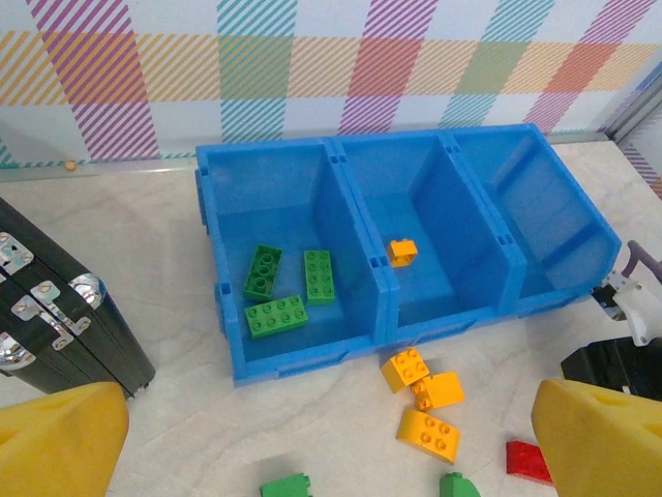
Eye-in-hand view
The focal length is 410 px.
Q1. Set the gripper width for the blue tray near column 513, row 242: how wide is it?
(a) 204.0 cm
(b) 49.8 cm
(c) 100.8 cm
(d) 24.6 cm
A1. (d)

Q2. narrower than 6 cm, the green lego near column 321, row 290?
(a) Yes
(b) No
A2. (a)

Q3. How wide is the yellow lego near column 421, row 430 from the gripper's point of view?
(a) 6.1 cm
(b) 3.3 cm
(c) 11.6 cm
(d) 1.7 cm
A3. (b)

